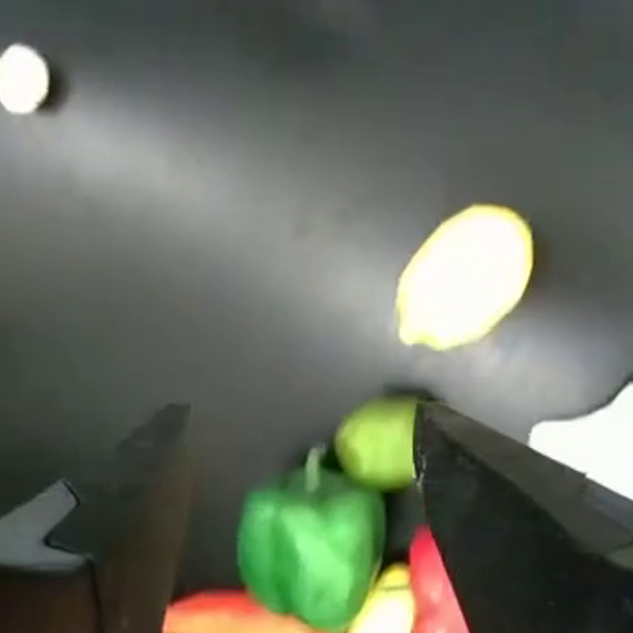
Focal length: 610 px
Operator: For someone facing the camera, would it be right to tell them the green pepper near (310, 542) is on their left compared to the lemon?
(a) no
(b) yes
Robot: (a)
Operator: After rotating the photo 90 degrees clockwise, is the green pepper near (310, 542) lower or higher than the lemon?
(a) higher
(b) lower
Robot: (a)
